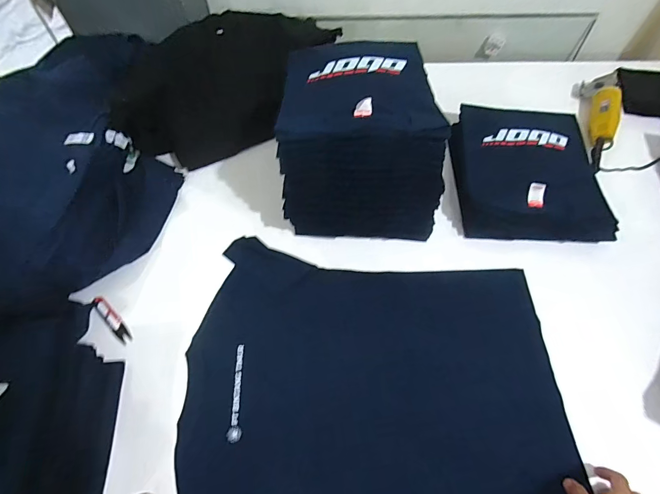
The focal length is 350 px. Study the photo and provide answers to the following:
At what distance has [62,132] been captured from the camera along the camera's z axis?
77.6 centimetres

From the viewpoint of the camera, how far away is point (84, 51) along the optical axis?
0.86m

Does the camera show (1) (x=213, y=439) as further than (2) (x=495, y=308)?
No

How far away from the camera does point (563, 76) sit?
1055 mm

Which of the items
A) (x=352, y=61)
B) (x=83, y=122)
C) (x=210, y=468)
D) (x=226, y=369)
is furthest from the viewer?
(x=83, y=122)

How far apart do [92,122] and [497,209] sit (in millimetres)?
996

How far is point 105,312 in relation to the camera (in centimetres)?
68.5

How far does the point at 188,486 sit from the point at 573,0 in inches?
66.20

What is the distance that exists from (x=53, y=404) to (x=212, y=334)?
248mm

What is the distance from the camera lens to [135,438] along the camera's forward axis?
0.58m

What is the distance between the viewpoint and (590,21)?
113.0cm

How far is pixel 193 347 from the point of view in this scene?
650 mm

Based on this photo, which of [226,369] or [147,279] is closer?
[226,369]

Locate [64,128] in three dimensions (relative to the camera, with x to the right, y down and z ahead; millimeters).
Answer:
(-596, -265, 781)

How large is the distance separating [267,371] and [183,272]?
27.4 centimetres

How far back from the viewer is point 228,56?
0.90 meters

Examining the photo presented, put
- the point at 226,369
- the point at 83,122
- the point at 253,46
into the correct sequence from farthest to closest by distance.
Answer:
the point at 253,46 → the point at 83,122 → the point at 226,369

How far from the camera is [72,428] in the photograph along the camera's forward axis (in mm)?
540

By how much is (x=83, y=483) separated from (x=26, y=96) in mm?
836

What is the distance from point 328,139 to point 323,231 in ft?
0.69

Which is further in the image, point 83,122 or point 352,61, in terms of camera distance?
point 83,122

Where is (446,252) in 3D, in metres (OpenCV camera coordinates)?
(0.255, 0.011, 0.764)

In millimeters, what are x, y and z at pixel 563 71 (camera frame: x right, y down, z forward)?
(722, -543, 1074)
